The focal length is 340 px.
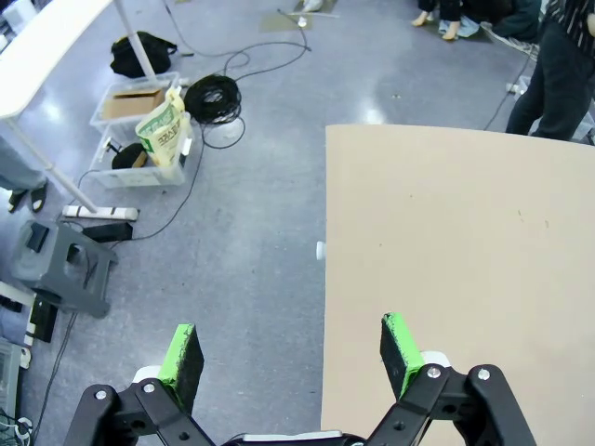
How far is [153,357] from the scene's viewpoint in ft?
4.169

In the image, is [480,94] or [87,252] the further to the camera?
[480,94]

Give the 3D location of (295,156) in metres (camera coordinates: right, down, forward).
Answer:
(-0.009, -0.346, 1.613)

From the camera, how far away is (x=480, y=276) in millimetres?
428

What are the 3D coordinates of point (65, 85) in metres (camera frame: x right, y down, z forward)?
(-1.951, -1.197, 2.187)

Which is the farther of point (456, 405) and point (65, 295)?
point (65, 295)

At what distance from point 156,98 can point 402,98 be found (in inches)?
53.89

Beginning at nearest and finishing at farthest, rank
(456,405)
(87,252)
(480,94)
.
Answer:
1. (456,405)
2. (87,252)
3. (480,94)

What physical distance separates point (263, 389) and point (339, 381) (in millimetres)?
920

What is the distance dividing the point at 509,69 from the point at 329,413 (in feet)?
7.916

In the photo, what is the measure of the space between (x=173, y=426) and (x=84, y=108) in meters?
2.628

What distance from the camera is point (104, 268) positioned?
4.542ft

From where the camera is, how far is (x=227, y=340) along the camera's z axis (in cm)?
128.1

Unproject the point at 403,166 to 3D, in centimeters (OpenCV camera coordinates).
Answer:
(16.8, -9.7, 51.0)

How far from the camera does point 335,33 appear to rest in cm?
203.0

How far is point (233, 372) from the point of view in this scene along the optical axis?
122.4 centimetres

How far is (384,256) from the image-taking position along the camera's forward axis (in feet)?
1.491

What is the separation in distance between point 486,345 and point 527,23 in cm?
260.2

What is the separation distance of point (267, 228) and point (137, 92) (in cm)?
117.0

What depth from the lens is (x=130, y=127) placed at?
64.15 inches

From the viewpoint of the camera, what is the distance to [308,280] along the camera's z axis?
1.355 metres

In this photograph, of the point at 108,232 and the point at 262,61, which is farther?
the point at 262,61

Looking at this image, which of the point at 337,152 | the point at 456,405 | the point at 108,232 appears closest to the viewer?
the point at 456,405
